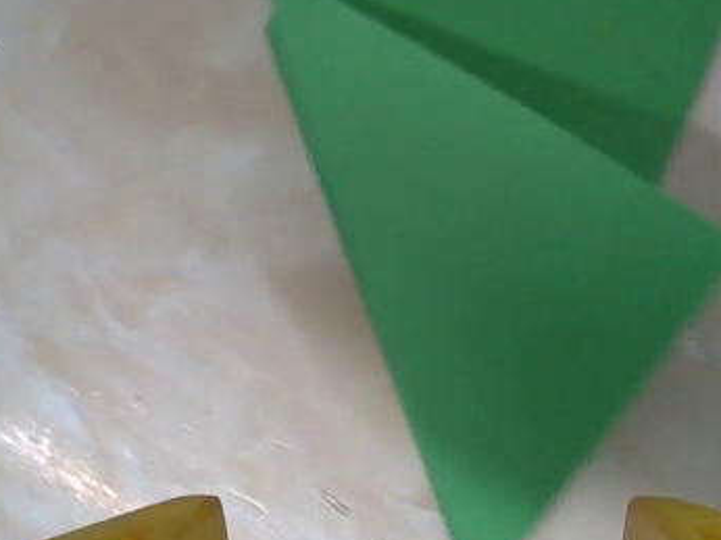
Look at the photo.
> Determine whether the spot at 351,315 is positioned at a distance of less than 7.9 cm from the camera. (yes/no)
No
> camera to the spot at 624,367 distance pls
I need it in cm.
Around 14.3 cm.
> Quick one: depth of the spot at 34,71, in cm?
Around 20.0 cm.
